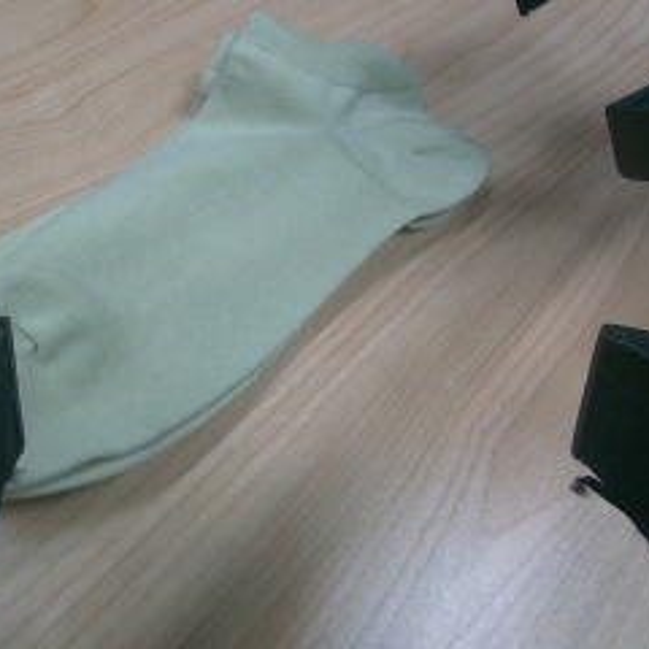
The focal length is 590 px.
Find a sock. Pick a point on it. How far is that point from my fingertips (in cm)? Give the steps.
Where the fingertips would meet: at (293, 363), depth ~ 11.4 cm
Sock: at (160, 282), depth ~ 16.1 cm
Ahead = object depth - fingertip depth = 16.1 - 11.4 = 4.7 cm
Right of the fingertips ~ -3.2 cm
Down from the fingertips ~ -1.9 cm
Total distance = sqrt(ahead**2 + right**2 + down**2) = sqrt(4.7**2 + (-3.2)**2 + (-1.9)**2) = 6.0 cm
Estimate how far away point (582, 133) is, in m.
0.238
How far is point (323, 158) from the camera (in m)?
0.191
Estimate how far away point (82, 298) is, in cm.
14.7
